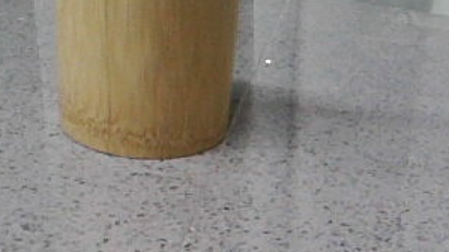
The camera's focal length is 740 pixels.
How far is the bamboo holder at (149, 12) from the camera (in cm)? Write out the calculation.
Actual span ~ 7.7 cm
Edges: (56, 18), (239, 18)
Span in the image = 239 - 56 = 183 px
Distance from the camera = focal length * actual span / span in the image = 740 * 7.7 / 183 = 31.1 cm
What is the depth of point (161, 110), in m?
0.32
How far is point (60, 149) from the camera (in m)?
0.33
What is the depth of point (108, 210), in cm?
28.6
